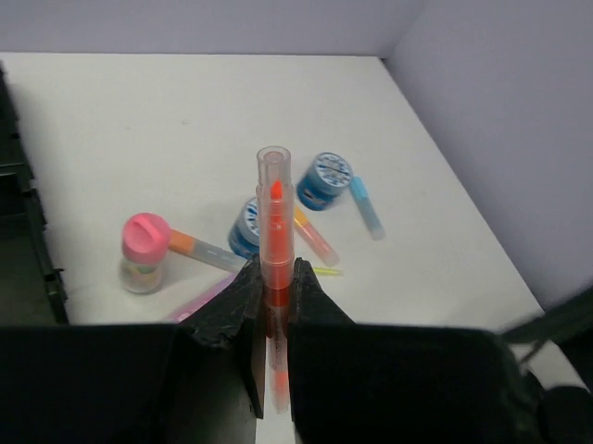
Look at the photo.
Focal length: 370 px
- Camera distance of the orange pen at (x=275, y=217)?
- 4 in
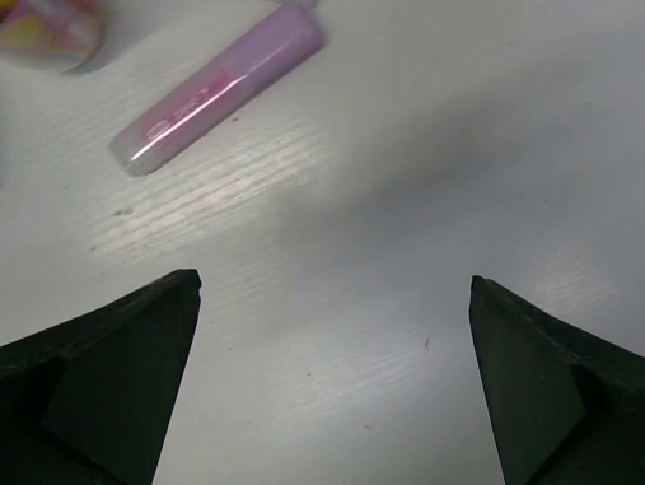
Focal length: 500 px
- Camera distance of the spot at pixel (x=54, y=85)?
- 10 in
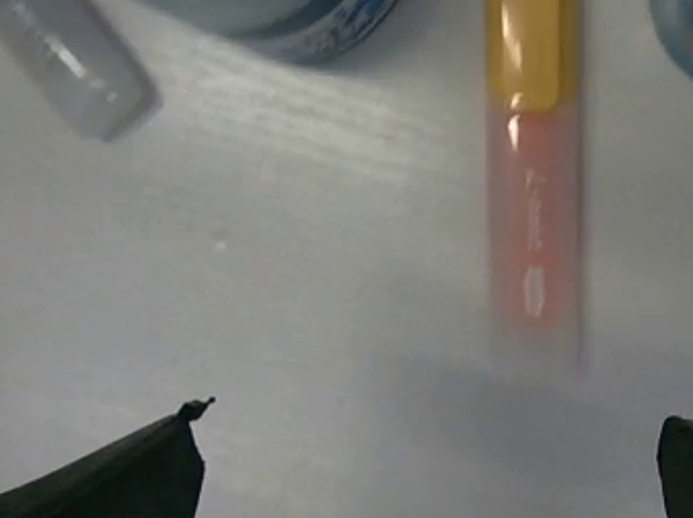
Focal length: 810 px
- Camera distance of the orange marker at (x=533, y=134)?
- 8 in
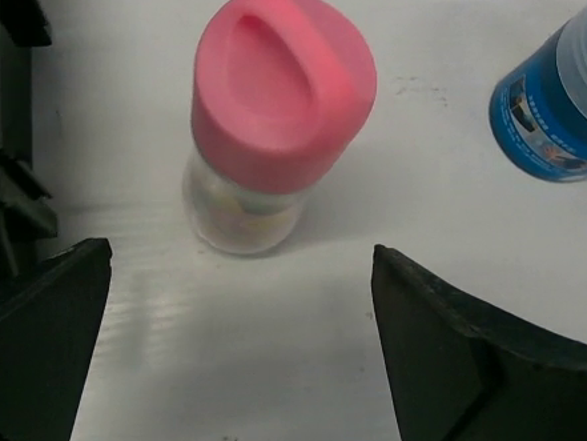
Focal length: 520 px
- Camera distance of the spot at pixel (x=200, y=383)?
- 8 in
